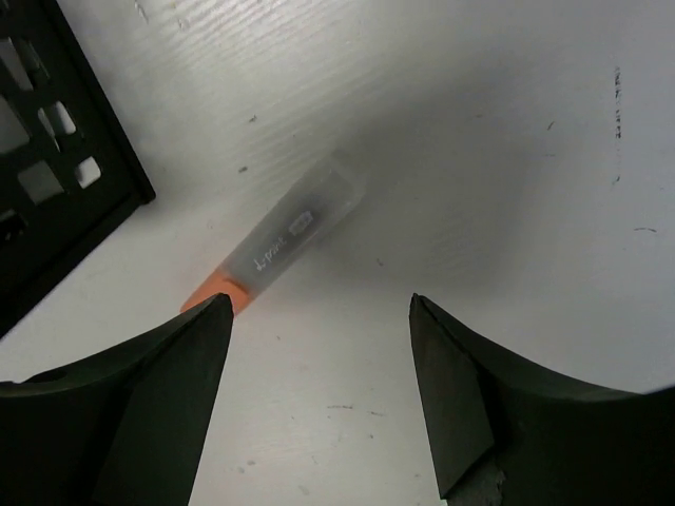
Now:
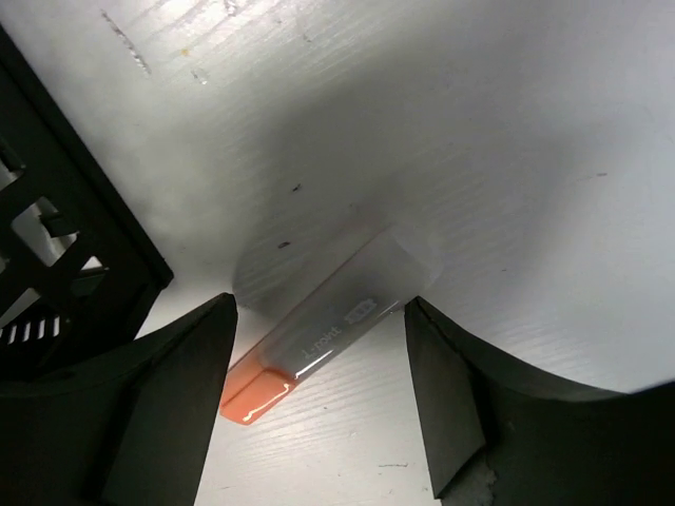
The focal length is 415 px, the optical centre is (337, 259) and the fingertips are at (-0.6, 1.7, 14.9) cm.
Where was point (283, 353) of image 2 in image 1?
[239, 264]
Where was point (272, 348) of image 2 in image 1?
[231, 262]
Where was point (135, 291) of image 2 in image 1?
[118, 200]
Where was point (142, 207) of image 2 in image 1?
[134, 130]
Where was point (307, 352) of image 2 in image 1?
[259, 263]
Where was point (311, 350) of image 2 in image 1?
[262, 261]
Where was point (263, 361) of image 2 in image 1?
[223, 272]
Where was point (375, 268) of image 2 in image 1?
[315, 190]
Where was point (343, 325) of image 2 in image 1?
[288, 236]
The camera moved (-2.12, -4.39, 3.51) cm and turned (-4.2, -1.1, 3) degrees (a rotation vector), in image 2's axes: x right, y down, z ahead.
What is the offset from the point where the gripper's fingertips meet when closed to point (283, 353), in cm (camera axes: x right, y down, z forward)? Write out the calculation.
In image 1: (239, 264)
Lens distortion: small
Without the rotation = (239, 264) rotated by (4.2, 1.1, -3) degrees = (247, 239)
Disparity in y = 239 - 353 = -114 px
Pixels from centre = 239 - 259 = -20 px
Depth = (focal length · move down - pixels from centre · move ahead) / disparity = (415 · (-4.39) - (-20) · 3.51) / (-114) = (-1821.85 - (-70.2)) / (-114) = -1751.65 / (-114) = 15.4 cm
Right of the camera = (x - centre x) · depth / focal length = (283 - 337) · 15.4 / 415 = -2.0 cm
Down from the camera = (y - centre y) · depth / focal length = (353 - 259) · 15.4 / 415 = 3.5 cm
From the fingertips = (right, down, depth) - fingertips = (-2.0, 3.5, 15.4) - (-0.6, 1.7, 14.9) = (-1.4, 1.8, 0.5) cm
Is that point where the fingertips would close? maybe
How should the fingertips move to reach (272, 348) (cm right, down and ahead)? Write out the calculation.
In image 1: (231, 262)
Lens distortion: small
Without the rotation = (231, 262) rotated by (4.2, 1.1, -3) degrees = (239, 237)
Disparity in y = 237 - 348 = -111 px
Pixels from centre = 237 - 259 = -22 px
Depth = (focal length · move down - pixels from centre · move ahead) / disparity = (415 · (-4.39) - (-22) · 3.51) / (-111) = (-1821.85 - (-77.22)) / (-111) = -1744.63 / (-111) = 15.7 cm
Right of the camera = (x - centre x) · depth / focal length = (272 - 337) · 15.7 / 415 = -2.5 cm
Down from the camera = (y - centre y) · depth / focal length = (348 - 259) · 15.7 / 415 = 3.4 cm
From the fingertips = (right, down, depth) - fingertips = (-2.5, 3.4, 15.7) - (-0.6, 1.7, 14.9) = (-1.9, 1.7, 0.8) cm
Is that point where the fingertips would close? maybe
